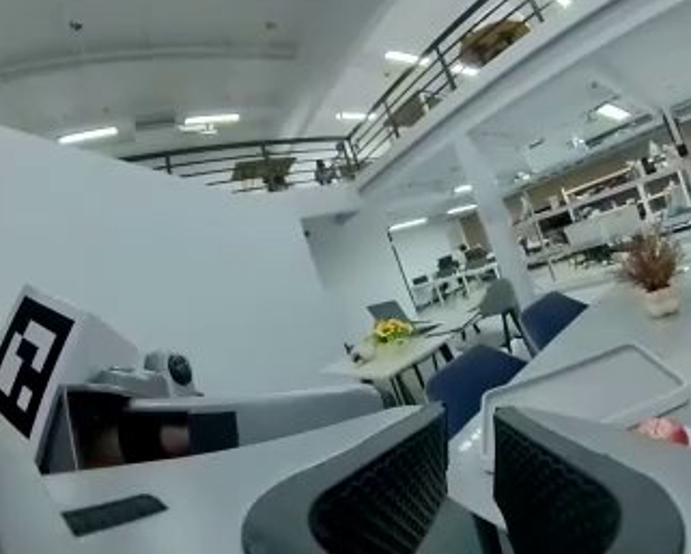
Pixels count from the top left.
If you measured from the camera, would pixel (334, 54) or pixel (653, 85) be closer? I'd say pixel (653, 85).
Pixel (265, 63) is how far from the camera? Depth: 5.71 m.
Which would the camera see as farther away: pixel (190, 309) or pixel (302, 63)? pixel (302, 63)
What depth does the camera see pixel (205, 255) at? Approximately 2.71 m.
